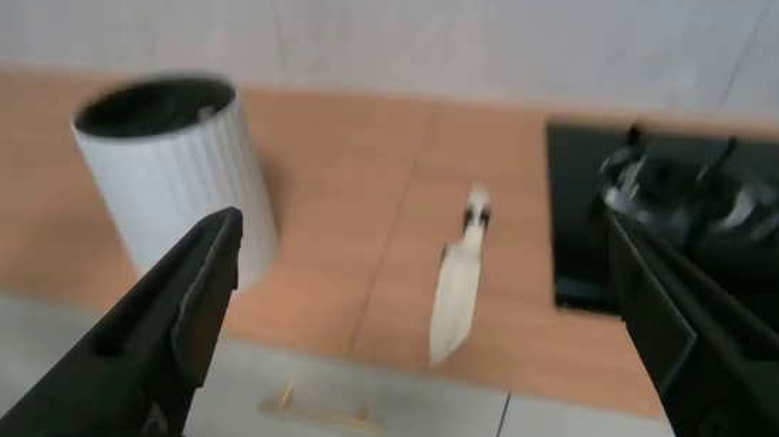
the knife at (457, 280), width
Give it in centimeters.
approx. 4.1 cm
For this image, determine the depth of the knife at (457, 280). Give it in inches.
approx. 19.6 in
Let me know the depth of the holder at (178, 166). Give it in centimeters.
approx. 38.4 cm
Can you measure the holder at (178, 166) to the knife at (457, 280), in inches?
approx. 11.6 in
